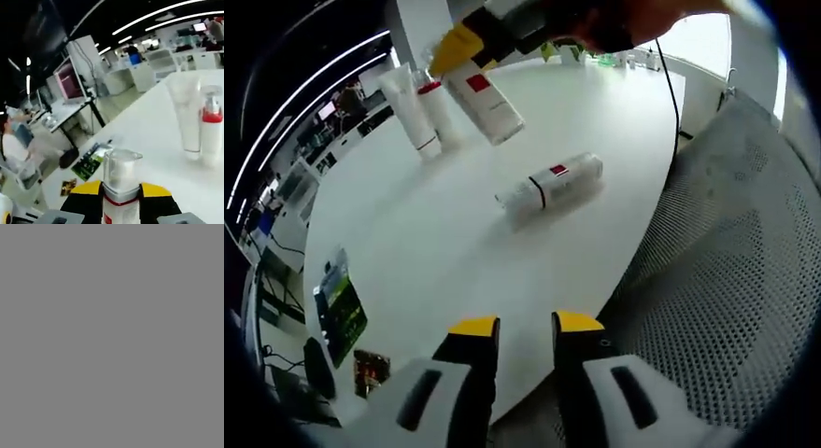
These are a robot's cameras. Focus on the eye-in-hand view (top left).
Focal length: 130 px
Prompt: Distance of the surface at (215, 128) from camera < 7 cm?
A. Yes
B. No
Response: B. No

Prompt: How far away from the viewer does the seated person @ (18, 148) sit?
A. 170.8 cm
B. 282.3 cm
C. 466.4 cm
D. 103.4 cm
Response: D. 103.4 cm

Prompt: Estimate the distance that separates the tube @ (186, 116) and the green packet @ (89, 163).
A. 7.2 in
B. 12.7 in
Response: B. 12.7 in

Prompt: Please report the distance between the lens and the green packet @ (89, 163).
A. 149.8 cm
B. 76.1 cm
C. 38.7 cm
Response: C. 38.7 cm

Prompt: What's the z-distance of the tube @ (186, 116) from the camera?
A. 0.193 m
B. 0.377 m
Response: A. 0.193 m

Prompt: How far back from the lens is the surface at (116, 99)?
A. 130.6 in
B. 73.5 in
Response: A. 130.6 in

